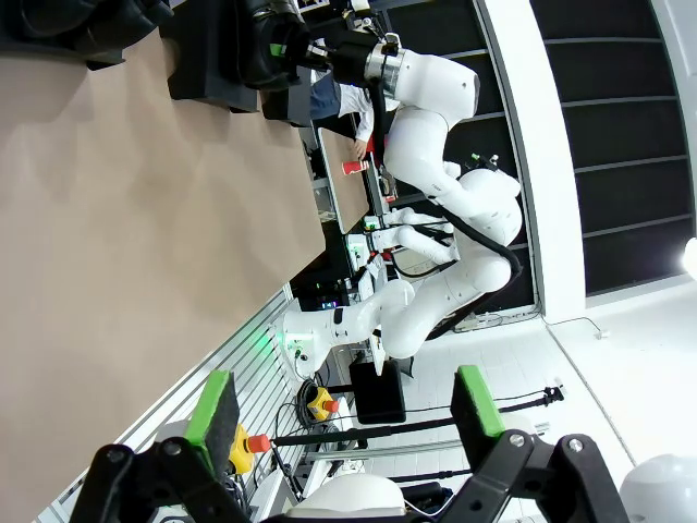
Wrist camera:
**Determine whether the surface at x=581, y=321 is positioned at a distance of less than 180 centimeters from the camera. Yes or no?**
no

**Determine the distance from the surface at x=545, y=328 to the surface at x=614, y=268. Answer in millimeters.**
Best guess: 1136 millimeters.

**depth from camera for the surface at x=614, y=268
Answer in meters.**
It's roughly 3.860 meters from the lens.

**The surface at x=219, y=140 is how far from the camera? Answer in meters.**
Its depth is about 0.691 meters.

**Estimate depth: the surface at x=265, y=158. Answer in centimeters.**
I'd say 90.5 centimeters.

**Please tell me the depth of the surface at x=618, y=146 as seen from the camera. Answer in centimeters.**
About 349.7 centimeters from the camera.

